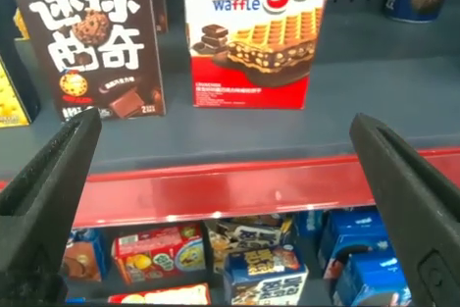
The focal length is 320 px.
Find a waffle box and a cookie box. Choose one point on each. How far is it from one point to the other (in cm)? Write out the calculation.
Waffle box: pixel (254, 27), depth ≈ 24.0 cm
Cookie box: pixel (87, 39), depth ≈ 22.9 cm
Gap in the image plane ≈ 12.1 cm
Depth gap = 24.0 - 22.9 = 1.1 cm
Straight-line distance = √(gap in the image plane² + depth gap²) = √(12.1² + 1.1²) = 12.1 cm
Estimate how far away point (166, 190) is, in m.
0.24
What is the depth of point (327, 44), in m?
0.39
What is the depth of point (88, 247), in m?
0.56
